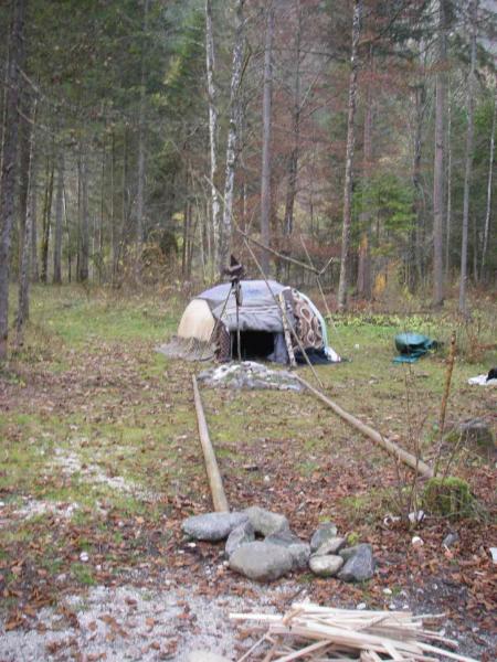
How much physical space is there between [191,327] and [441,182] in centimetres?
1036

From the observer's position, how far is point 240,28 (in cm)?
1648

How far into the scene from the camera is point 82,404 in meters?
8.51

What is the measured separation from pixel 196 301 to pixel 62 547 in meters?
10.0

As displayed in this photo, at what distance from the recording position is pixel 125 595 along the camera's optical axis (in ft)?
12.0

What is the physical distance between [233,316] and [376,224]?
41.8 feet

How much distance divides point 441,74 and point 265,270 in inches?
294

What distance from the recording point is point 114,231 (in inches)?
1112

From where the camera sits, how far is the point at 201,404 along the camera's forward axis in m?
8.66

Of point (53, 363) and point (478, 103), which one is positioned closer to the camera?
point (53, 363)

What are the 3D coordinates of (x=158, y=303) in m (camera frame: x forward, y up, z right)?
(19.81, 0.81, -2.70)

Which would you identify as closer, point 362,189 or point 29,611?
point 29,611

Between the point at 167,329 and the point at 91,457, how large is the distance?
10.4 meters

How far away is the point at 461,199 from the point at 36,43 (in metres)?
24.0

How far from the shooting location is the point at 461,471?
547 centimetres

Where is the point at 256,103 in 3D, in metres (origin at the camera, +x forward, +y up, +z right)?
(24.38, 8.42, 0.31)

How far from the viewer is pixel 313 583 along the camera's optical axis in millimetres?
3828

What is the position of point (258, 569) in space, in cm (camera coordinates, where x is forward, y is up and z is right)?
(385, -140, 6)

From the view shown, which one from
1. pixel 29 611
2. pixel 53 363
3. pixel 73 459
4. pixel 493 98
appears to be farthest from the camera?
pixel 493 98

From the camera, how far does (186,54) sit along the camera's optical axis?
25.0 meters

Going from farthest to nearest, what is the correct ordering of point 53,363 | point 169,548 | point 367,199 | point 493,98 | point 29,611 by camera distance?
point 493,98, point 367,199, point 53,363, point 169,548, point 29,611

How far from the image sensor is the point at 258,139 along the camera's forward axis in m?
24.6

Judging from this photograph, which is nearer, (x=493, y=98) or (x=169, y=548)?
(x=169, y=548)
